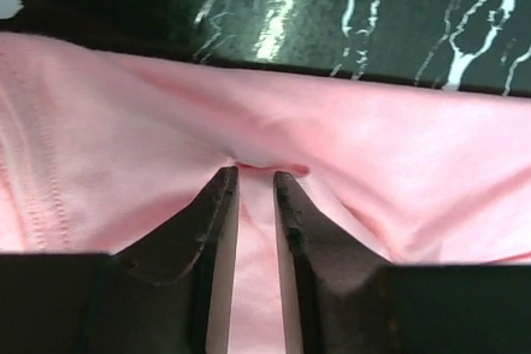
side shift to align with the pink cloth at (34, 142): left by 54 mm
